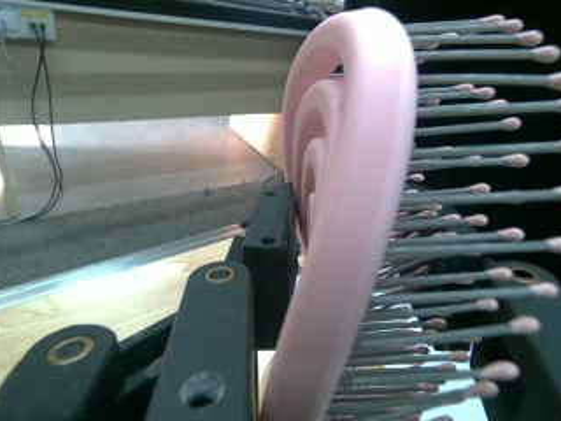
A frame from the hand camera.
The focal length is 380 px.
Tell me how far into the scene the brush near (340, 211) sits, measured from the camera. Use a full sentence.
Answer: By my estimate, the brush near (340, 211) is 5 centimeters from the camera.
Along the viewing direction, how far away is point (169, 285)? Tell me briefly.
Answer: The picture puts point (169, 285) at a depth of 39 centimeters.
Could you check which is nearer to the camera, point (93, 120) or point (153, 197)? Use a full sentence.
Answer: Of point (93, 120) and point (153, 197), nearest the camera position is point (93, 120).
